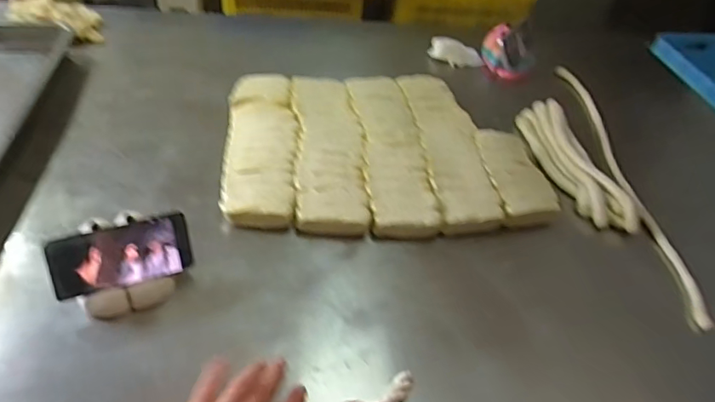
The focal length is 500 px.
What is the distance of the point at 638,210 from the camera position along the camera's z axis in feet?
2.391

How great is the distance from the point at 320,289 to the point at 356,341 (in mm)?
89

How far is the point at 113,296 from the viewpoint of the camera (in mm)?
601

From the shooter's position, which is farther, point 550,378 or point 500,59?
point 500,59

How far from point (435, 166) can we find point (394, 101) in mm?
177

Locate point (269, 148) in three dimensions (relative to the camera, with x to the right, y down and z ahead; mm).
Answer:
(-140, -83, 790)

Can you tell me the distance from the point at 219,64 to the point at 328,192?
0.533 meters

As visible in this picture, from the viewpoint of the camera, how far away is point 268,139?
80.4 centimetres

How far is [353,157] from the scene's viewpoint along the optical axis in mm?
782

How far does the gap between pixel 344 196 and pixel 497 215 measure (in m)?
0.221

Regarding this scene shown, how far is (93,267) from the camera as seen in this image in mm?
592

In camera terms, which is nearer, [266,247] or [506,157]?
[266,247]

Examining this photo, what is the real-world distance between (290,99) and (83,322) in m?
0.481

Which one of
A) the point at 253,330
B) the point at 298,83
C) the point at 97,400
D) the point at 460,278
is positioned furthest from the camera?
the point at 298,83

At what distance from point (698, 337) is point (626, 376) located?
0.103 metres

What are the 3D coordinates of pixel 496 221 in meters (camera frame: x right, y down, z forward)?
(0.197, 0.029, 0.733)

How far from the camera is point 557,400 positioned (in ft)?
2.122

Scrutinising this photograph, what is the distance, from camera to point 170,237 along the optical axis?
2.058 feet

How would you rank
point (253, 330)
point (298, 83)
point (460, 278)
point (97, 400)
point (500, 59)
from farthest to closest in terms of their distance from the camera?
1. point (500, 59)
2. point (298, 83)
3. point (460, 278)
4. point (253, 330)
5. point (97, 400)

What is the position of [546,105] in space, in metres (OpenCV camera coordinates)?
(0.341, -0.174, 0.931)

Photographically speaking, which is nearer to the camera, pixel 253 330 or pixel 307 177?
pixel 253 330

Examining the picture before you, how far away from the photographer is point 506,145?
0.829 meters

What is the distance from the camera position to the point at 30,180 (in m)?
0.745
